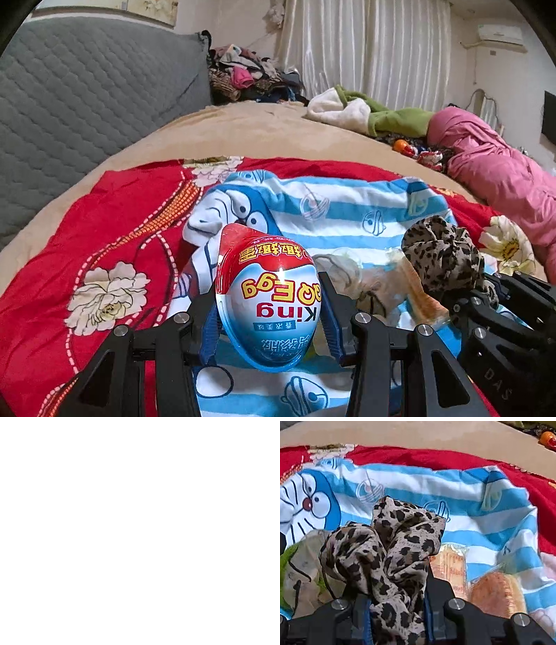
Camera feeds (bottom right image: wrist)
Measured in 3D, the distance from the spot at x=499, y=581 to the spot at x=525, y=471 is 29 centimeters.
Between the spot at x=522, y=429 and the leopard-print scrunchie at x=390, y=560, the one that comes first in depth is the leopard-print scrunchie at x=390, y=560.
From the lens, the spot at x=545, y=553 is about 22 centimeters away.
